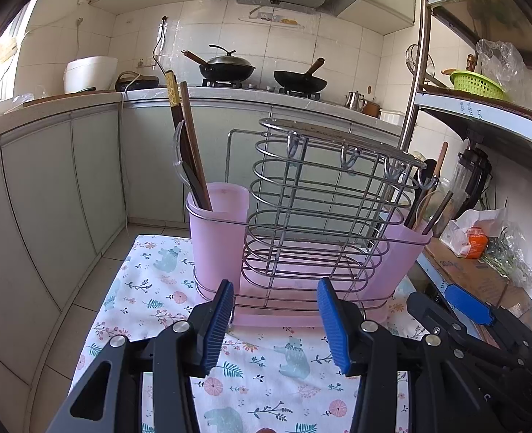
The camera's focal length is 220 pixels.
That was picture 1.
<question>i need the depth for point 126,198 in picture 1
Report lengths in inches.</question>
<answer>Depth: 43.5 in.</answer>
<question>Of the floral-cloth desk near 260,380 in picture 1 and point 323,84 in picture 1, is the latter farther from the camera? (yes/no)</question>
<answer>Yes</answer>
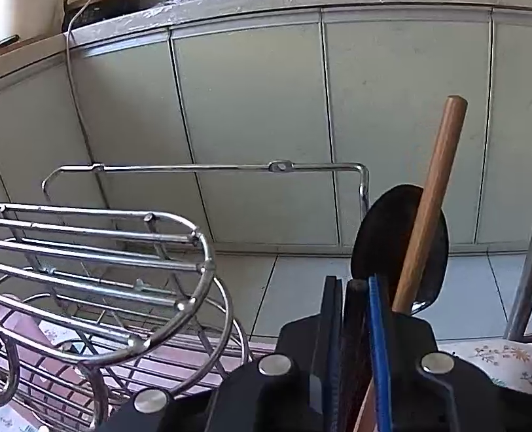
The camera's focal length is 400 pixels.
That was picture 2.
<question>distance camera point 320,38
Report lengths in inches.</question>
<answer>I'd say 33.9 in.</answer>
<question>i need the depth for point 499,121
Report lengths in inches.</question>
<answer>I'd estimate 33.2 in.</answer>
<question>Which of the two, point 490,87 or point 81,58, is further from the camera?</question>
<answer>point 81,58</answer>
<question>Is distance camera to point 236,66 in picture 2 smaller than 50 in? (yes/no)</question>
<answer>Yes</answer>
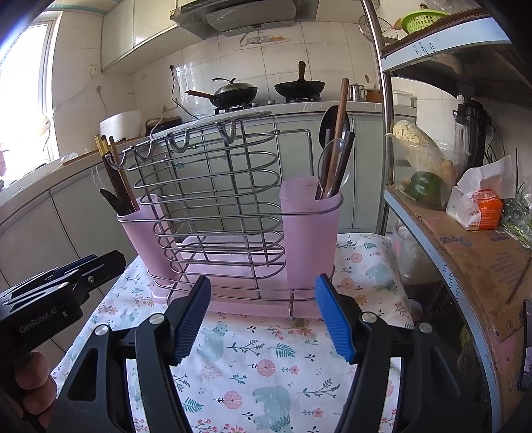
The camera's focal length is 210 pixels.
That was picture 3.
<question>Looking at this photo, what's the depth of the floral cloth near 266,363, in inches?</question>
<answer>Looks like 7.8 in.</answer>
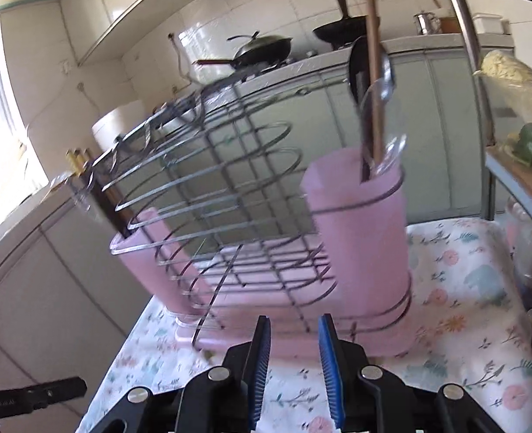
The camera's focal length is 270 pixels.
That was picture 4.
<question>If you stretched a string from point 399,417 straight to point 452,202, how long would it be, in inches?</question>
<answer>Close to 45.6 in.</answer>
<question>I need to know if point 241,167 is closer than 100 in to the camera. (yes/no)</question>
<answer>Yes</answer>
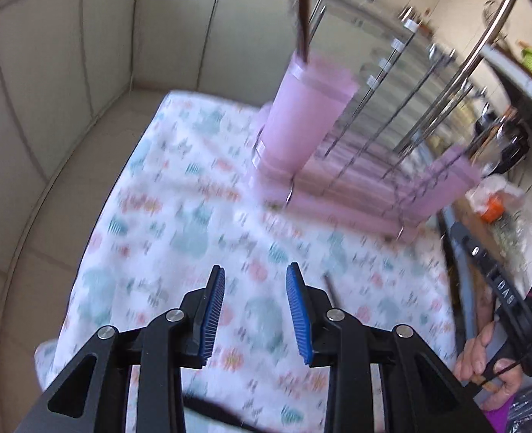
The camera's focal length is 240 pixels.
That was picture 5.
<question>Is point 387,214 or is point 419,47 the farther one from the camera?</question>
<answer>My answer is point 419,47.</answer>
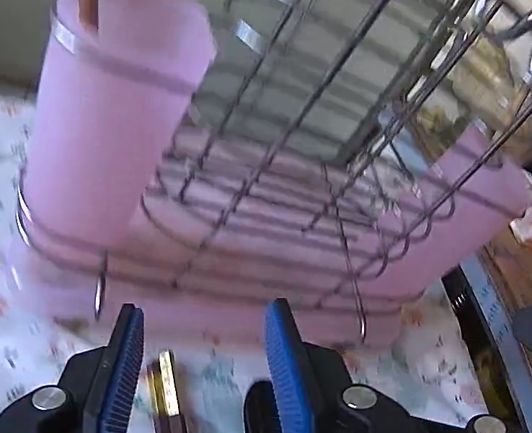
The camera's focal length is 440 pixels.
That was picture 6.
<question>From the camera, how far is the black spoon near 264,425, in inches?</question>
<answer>Looks like 9.3 in.</answer>
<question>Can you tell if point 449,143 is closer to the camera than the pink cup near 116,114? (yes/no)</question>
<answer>No</answer>
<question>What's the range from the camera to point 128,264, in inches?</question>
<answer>Somewhere near 8.9 in.</answer>
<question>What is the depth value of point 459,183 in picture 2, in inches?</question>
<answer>It's roughly 38.0 in from the lens.</answer>
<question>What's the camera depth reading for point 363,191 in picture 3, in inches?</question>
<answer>Looks like 40.4 in.</answer>
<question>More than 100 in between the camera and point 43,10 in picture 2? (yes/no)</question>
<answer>No</answer>
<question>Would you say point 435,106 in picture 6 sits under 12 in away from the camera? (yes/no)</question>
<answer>No</answer>
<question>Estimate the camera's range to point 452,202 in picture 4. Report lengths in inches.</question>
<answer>About 36.7 in from the camera.</answer>
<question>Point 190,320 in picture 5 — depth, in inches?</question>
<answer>That's 3.0 in.</answer>
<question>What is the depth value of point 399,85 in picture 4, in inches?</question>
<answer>Roughly 31.1 in.</answer>
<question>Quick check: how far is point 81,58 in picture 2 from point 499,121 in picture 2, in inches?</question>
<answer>Roughly 45.8 in in a straight line.</answer>
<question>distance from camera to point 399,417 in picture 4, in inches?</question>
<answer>Point 399,417 in picture 4 sits about 1.8 in away.</answer>
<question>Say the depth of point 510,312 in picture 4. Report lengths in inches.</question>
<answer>6.0 in from the camera.</answer>
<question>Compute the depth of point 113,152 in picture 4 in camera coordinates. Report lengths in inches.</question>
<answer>About 6.2 in.</answer>
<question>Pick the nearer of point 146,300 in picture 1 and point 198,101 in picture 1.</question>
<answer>Going with point 146,300 in picture 1.</answer>
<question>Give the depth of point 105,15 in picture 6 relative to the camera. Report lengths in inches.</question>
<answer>5.3 in.</answer>
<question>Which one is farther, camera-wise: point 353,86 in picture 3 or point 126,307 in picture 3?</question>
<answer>Point 353,86 in picture 3.</answer>
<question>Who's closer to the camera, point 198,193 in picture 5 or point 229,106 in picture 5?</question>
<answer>I'd say point 198,193 in picture 5.</answer>
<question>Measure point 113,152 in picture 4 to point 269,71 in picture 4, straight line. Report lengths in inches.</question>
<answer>I'd say 47.6 in.</answer>
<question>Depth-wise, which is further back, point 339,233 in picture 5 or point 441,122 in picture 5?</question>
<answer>I think point 441,122 in picture 5.</answer>
